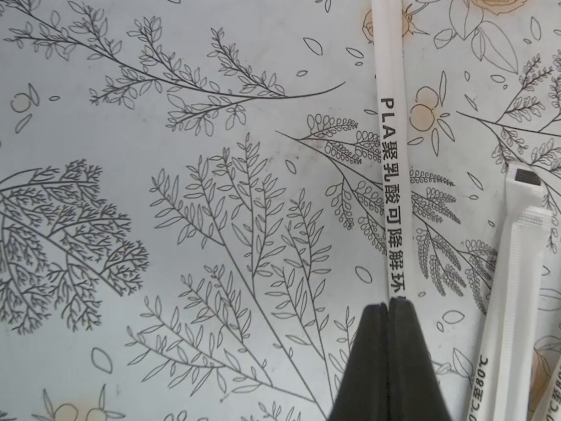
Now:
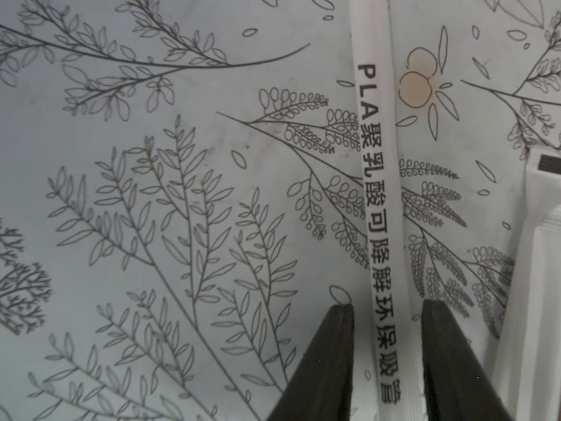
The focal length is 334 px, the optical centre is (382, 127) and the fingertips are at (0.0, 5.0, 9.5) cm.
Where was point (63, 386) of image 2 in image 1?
[152, 338]
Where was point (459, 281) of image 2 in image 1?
[454, 266]
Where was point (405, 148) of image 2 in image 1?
[414, 161]
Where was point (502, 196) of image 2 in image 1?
[487, 200]
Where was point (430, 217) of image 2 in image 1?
[432, 215]
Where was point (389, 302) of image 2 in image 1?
[401, 278]
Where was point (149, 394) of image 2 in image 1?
[216, 347]
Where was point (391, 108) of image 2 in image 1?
[404, 131]
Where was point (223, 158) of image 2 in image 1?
[279, 165]
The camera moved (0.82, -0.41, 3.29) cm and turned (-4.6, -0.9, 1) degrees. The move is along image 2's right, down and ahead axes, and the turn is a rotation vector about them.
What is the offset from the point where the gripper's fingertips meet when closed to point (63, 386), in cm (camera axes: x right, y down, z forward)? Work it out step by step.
Match in image 1: (152, 338)
Lens distortion: small
Corrected for the turn = (152, 338) rotated by (4.6, 0.9, -1) degrees = (173, 304)
Disparity in x = 173 - 63 = 110 px
Pixels from centre = 173 - 382 = -209 px
Depth = (focal length * move right - pixels from centre * move ahead) / disparity = (334 * 0.82 - (-209) * 3.29) / 110 = (273.88 - (-687.61)) / 110 = 961.49 / 110 = 8.7 cm
Right of the camera ≈ -8.4 cm
Down from the camera ≈ 6.4 cm
From the fingertips = (right, down, depth) - fingertips = (-8.4, 6.4, 8.7) - (0.0, 5.0, 9.5) = (-8.4, 1.4, -0.8) cm
Between the fingers? no
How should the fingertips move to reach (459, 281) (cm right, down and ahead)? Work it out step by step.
Match in image 1: (454, 266)
Lens distortion: small
Corrected for the turn = (454, 266) rotated by (4.6, 0.9, -1) degrees = (459, 235)
Disparity in y = 235 - 281 = -46 px
Pixels from centre = 235 - 127 = 108 px
Depth = (focal length * move down - pixels from centre * move ahead) / disparity = (334 * (-0.41) - 108 * 3.29) / (-46) = (-136.94 - 355.32) / (-46) = -492.26 / (-46) = 10.7 cm
Right of the camera ≈ 2.4 cm
Down from the camera ≈ 4.6 cm
From the fingertips = (right, down, depth) - fingertips = (2.4, 4.6, 10.7) - (0.0, 5.0, 9.5) = (2.4, -0.4, 1.2) cm
Between the fingers? maybe
